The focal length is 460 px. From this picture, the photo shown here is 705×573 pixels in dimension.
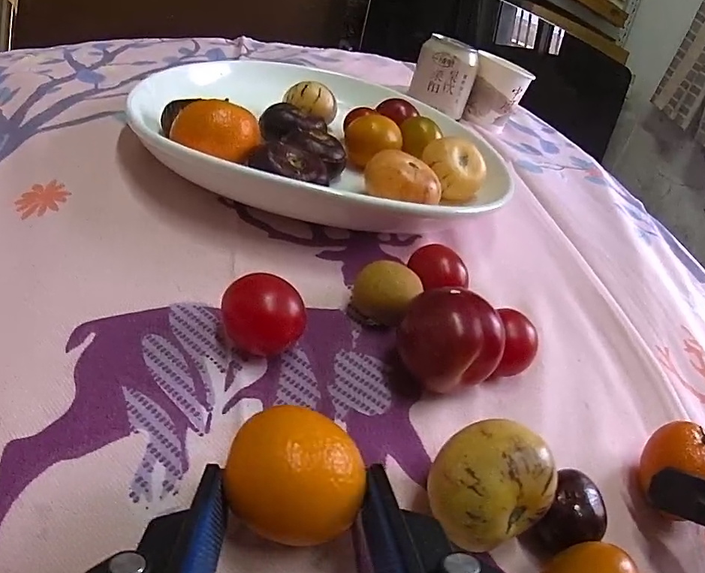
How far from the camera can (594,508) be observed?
0.128 meters

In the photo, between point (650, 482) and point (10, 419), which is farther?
point (650, 482)

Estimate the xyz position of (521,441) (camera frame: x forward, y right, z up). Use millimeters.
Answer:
(122, 50, -43)

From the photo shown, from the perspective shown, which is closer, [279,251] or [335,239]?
[279,251]

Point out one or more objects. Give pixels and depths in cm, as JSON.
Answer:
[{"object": "mottled yellow round fruit", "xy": [492, 483], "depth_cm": 11.3}, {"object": "dark glossy plum", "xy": [573, 508], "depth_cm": 12.6}, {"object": "small orange fruit", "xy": [592, 572], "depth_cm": 10.2}, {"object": "large dark-red fruit", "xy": [445, 339], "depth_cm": 15.6}, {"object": "smooth glossy orange", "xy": [295, 474], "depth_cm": 9.9}, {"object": "mandarin", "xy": [679, 462], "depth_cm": 15.0}]

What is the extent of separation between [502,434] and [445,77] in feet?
1.396

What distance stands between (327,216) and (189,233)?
66mm

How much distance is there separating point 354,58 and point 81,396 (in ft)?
1.961

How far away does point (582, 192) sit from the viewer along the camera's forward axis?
42.0 cm

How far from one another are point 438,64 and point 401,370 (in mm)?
386

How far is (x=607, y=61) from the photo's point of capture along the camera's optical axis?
1241mm

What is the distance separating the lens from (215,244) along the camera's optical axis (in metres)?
0.208

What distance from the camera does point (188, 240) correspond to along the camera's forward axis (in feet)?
0.672

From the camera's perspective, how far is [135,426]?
0.129 m

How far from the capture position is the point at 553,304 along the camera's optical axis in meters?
0.255

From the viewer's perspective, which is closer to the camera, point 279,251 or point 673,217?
point 279,251

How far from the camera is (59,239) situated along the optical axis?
185 mm

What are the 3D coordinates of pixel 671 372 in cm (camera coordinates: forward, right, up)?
(24.3, 20.9, -4.4)
